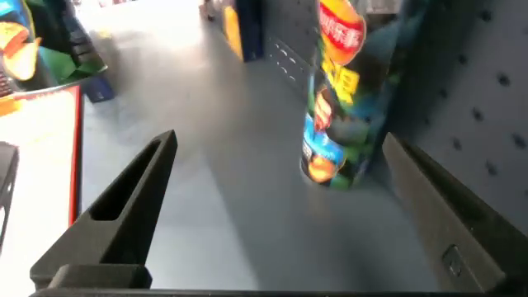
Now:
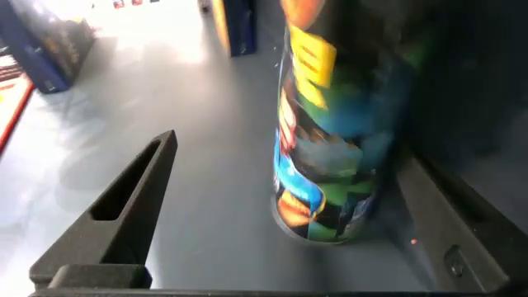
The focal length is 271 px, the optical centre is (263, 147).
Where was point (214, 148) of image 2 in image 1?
[245, 137]
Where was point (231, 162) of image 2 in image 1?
[261, 147]
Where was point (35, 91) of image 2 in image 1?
[85, 101]
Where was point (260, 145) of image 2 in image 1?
[280, 132]
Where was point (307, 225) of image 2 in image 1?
[330, 179]
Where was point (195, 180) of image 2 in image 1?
[236, 161]
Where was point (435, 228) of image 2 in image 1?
on the gripper
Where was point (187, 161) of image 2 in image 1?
[227, 148]
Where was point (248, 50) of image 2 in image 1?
[257, 57]
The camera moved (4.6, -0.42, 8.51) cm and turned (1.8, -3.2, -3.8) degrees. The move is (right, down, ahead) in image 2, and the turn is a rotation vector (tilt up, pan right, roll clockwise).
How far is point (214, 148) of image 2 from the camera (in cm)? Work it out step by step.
Same point in image 1: (245, 137)
Lens distortion: small
With the camera's turn undone = (245, 137) rotated by (-1.8, 3.2, 3.8) degrees = (261, 145)
Parallax in x = 261 - 214 = 47 px
Pixels from centre = 261 - 263 = -2 px
Depth = (focal length × move right - pixels from centre × move ahead) / parallax = (271 × 4.6 - (-2) × 8.51) / 47 = (1246.6 - (-17.02)) / 47 = 1263.62 / 47 = 26.9 cm
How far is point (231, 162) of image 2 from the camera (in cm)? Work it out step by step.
Same point in image 1: (261, 147)
Lens distortion: small
With the camera's turn undone = (261, 147) rotated by (-1.8, 3.2, 3.8) degrees = (276, 156)
Parallax in x = 276 - 231 = 45 px
Pixels from centre = 276 - 263 = 13 px
Depth = (focal length × move right - pixels from centre × move ahead) / parallax = (271 × 4.6 - 13 × 8.51) / 45 = (1246.6 - 110.63) / 45 = 1135.97 / 45 = 25.2 cm
